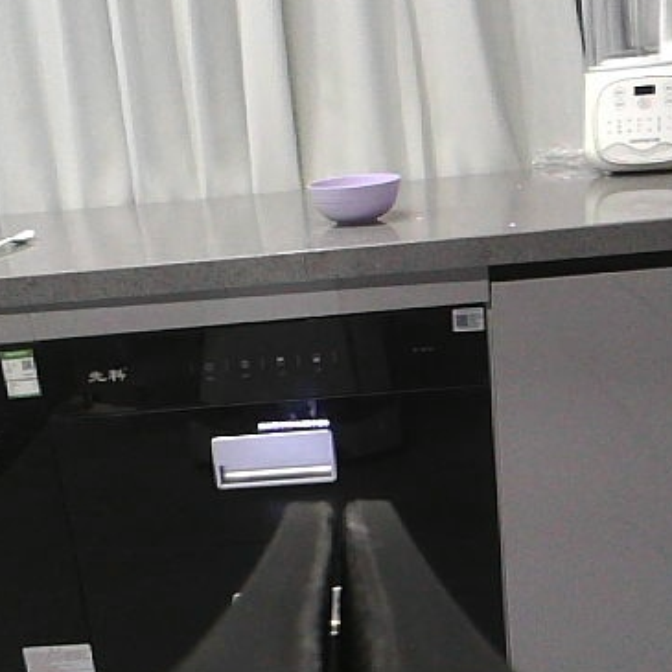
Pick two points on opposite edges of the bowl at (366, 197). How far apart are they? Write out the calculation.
True size ≈ 11.6 cm
Edge pixels: (313, 203), (397, 194)
Apparent size = √((397 − 313)² + (203 − 194)²) = 84 px
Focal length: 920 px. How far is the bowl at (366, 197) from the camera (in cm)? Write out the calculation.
Depth = focal length × true size / apparent size = 920 × 11.6 / 84 = 127.0 cm
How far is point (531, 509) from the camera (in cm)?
122.1
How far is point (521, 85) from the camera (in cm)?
169.4
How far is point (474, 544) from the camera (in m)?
1.245
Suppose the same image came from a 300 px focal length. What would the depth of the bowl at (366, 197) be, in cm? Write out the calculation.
Depth = focal length × true size / apparent size = 300 × 11.6 / 84 = 41.4 cm
